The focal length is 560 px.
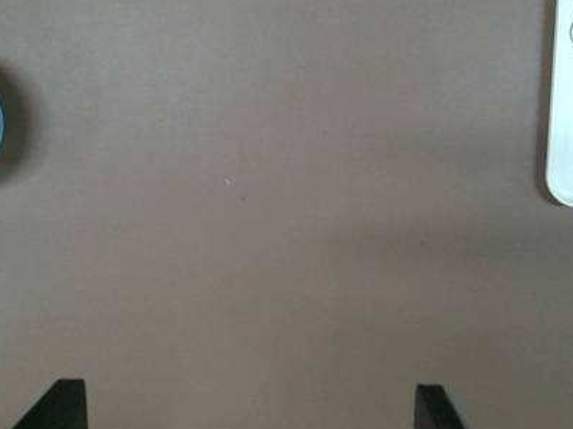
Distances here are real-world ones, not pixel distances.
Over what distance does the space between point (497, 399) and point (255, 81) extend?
1.409 ft

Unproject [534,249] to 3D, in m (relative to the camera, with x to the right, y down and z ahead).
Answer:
(0.258, 0.037, 0.579)

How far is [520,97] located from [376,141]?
0.486 feet

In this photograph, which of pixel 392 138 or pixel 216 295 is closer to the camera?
pixel 392 138

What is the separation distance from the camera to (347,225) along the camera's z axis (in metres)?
0.58

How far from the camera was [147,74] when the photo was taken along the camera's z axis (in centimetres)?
54.7

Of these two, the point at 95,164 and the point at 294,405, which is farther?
the point at 294,405

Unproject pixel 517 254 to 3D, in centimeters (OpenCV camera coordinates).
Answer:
(24.0, 4.1, 58.0)

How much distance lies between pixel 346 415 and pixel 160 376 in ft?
0.68

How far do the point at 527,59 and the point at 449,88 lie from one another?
8.0 centimetres

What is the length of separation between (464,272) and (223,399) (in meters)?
0.29

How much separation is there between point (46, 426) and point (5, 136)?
1.671 feet

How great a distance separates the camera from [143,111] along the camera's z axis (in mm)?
555

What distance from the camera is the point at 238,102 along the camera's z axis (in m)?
0.55

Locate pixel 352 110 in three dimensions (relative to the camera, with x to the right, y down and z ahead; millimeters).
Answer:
(65, -104, 552)

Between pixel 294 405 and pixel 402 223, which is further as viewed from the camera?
pixel 294 405

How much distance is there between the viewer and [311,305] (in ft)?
1.95

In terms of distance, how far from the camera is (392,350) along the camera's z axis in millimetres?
603

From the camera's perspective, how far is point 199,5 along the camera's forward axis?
0.53 meters

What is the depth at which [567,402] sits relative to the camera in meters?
0.61

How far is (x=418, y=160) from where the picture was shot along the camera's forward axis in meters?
0.56
